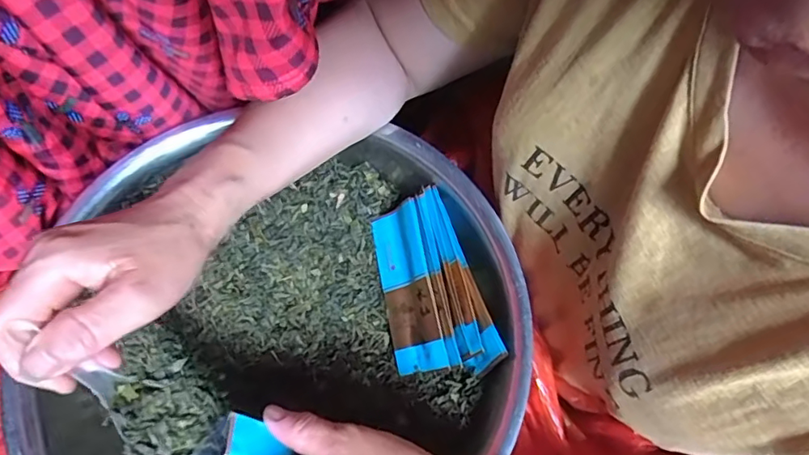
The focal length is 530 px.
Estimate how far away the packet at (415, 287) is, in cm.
41.4
